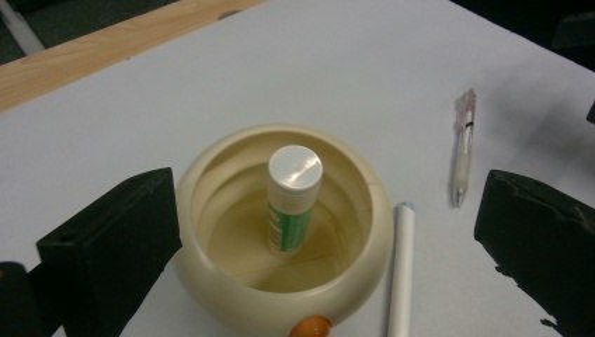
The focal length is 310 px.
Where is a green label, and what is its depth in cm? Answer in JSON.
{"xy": [288, 223], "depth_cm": 16.7}
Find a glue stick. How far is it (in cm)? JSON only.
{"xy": [293, 163], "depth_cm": 14.3}
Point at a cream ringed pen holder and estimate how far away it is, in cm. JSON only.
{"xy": [258, 291], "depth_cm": 11.1}
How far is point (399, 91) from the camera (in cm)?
32.2
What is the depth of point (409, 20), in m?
0.40
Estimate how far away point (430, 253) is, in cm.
22.7
